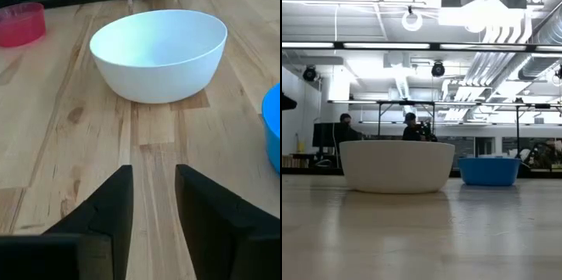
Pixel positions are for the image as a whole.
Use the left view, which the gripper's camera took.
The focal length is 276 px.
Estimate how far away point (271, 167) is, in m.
0.235
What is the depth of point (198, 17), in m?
0.359
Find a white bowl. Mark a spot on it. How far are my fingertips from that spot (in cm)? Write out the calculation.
Where the fingertips would meet: pixel (154, 175), depth ≈ 10.9 cm
White bowl: pixel (158, 51), depth ≈ 39.8 cm
Ahead = object depth - fingertip depth = 39.8 - 10.9 = 28.9 cm
Right of the fingertips ≈ 3.4 cm
Down from the fingertips ≈ -13.0 cm
Straight-line distance = √(ahead² + right² + down²) = √(28.9² + 3.4² + (-13.0)²) = 31.9 cm
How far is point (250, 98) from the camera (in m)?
0.311
